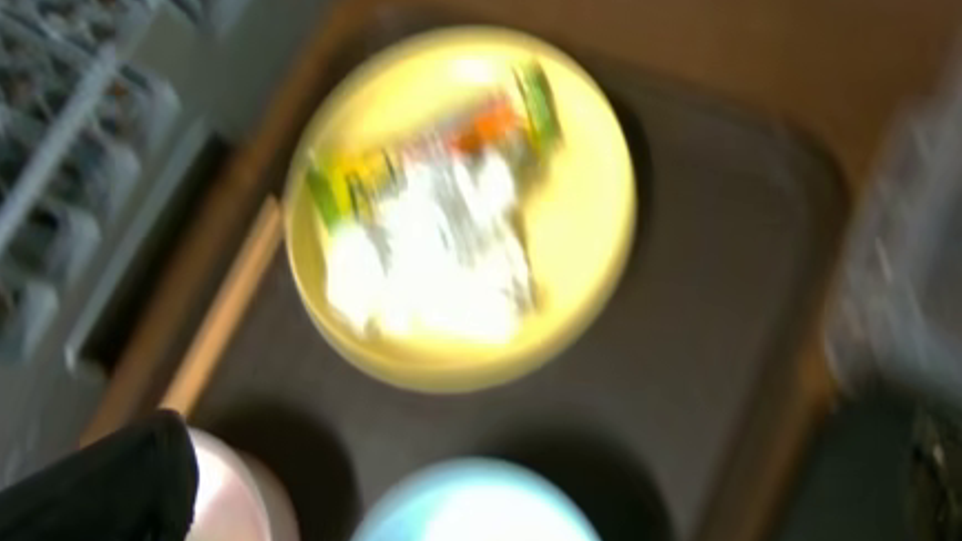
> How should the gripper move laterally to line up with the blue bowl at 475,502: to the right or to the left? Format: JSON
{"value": "left"}
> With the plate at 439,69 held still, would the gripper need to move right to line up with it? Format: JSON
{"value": false}
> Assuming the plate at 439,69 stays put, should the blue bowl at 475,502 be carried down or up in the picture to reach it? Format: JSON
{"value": "up"}
